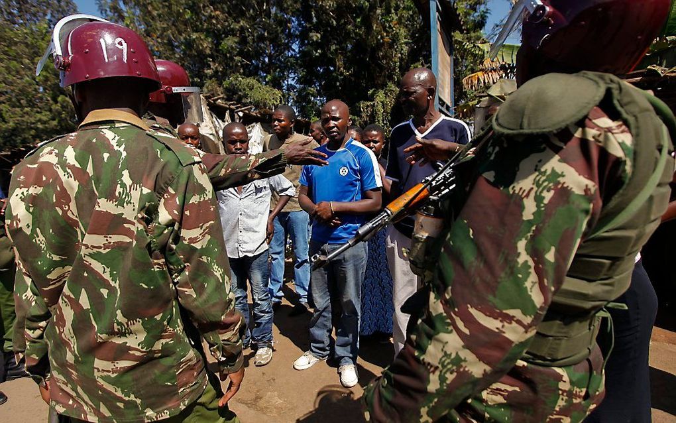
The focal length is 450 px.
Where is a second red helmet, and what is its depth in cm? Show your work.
Location: (169, 79)
Edges: (158, 102), (176, 63)
Span in pixels = √((176 - 158)² + (102 - 63)²) = 43 px
Physical span ≈ 16.9 cm
Distance = focal length · physical span / span in pixels = 450 · 16.9 / 43 = 176.9 cm
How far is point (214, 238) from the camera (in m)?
1.23
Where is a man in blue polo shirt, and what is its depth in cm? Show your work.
Location: (332, 230)
Edges: (340, 380), (342, 102)
Span in pixels = √((342 - 340)² + (380 - 102)²) = 278 px
Physical span ≈ 148.0 cm
Distance = focal length · physical span / span in pixels = 450 · 148.0 / 278 = 239.6 cm
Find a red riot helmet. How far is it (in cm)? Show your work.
Location: (98, 52)
Edges: (51, 43), (154, 62)
Span in pixels = √((154 - 51)² + (62 - 43)²) = 105 px
Physical span ≈ 27.1 cm
Distance = focal length · physical span / span in pixels = 450 · 27.1 / 105 = 116.1 cm
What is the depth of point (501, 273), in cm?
76.9
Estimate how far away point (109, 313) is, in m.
1.15
